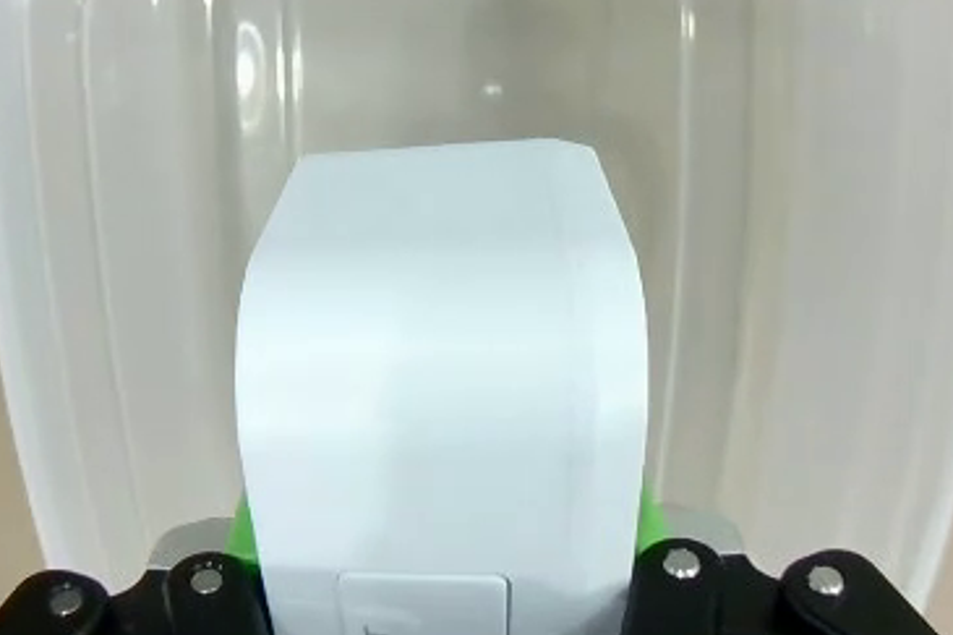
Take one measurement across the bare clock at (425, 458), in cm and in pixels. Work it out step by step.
Actual size ~ 4.2 cm
Edge pixels: (241, 458), (643, 458)
Apparent size = 643 - 241 = 402 px
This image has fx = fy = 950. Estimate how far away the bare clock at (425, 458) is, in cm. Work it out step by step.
Depth = focal length * actual size / apparent size = 950 * 4.2 / 402 = 9.9 cm
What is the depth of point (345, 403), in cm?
9.4
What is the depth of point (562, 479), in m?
0.094
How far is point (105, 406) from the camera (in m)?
0.212
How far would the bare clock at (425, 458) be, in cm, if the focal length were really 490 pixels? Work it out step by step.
Depth = focal length * actual size / apparent size = 490 * 4.2 / 402 = 5.1 cm
